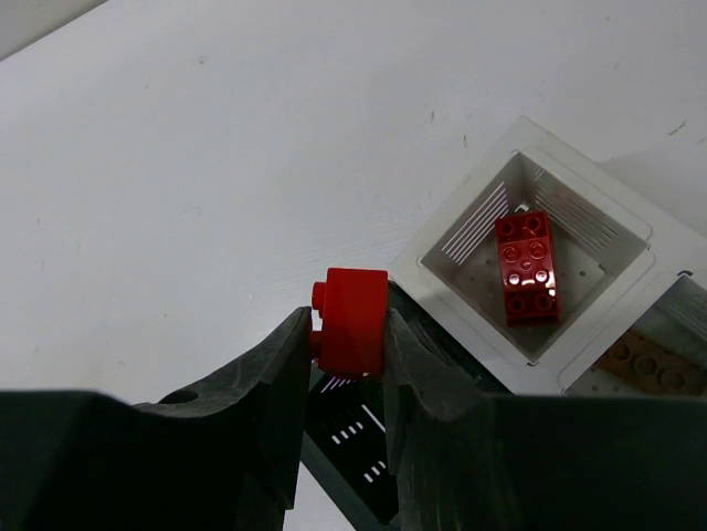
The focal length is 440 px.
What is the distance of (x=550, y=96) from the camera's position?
0.337m

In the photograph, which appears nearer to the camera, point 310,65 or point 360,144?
point 360,144

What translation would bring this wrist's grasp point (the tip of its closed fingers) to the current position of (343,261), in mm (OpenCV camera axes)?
(-12, -20, 235)

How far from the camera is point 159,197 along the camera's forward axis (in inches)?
18.64

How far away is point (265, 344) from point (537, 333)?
0.227 m

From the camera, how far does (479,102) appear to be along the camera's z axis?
35.7cm

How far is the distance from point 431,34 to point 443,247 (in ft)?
0.784

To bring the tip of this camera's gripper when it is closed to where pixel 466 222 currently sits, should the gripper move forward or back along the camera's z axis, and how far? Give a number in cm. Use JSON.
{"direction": "forward", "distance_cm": 8.6}

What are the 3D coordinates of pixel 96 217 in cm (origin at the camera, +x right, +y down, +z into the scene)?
(-31.4, -5.3, 50.6)

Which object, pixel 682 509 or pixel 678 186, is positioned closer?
pixel 682 509

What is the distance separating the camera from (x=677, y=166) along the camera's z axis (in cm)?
30.0

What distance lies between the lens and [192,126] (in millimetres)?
468

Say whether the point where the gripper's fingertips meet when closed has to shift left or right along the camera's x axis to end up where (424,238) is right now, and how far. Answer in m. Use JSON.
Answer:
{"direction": "right", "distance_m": 0.038}

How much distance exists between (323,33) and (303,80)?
0.049 metres

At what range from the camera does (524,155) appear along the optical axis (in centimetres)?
21.4

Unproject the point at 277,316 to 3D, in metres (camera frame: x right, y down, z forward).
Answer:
(-0.079, 0.050, 0.401)

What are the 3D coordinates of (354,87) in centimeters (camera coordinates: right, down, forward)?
(-0.9, -16.2, 40.2)

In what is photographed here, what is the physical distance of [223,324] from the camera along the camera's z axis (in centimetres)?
42.2

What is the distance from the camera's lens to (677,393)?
257mm

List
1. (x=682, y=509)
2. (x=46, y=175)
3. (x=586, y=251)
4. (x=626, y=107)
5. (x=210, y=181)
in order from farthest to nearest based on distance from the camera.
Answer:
(x=46, y=175)
(x=210, y=181)
(x=626, y=107)
(x=586, y=251)
(x=682, y=509)

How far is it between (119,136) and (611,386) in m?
0.554

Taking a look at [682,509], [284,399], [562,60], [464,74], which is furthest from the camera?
[464,74]

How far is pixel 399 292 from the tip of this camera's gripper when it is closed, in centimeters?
8.5

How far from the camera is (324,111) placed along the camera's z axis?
1.345 ft

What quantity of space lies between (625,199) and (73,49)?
0.665 metres

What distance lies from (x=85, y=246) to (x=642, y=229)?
0.551 metres

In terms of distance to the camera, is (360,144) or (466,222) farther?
(360,144)
